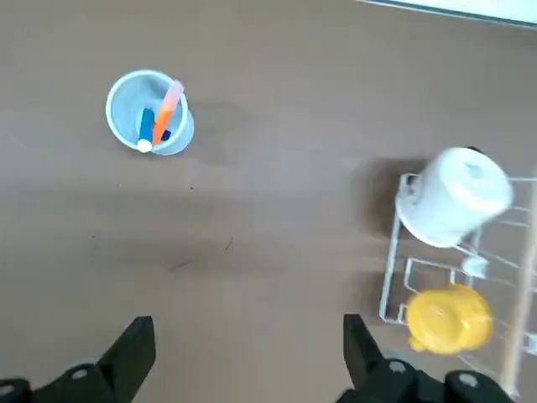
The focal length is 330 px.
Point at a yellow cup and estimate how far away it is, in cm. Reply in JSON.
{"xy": [450, 321], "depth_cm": 34.3}
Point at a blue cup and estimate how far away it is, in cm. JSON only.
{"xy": [140, 90], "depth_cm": 39.5}
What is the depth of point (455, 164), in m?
0.35
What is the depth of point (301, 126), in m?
0.48
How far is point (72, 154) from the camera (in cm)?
45.6
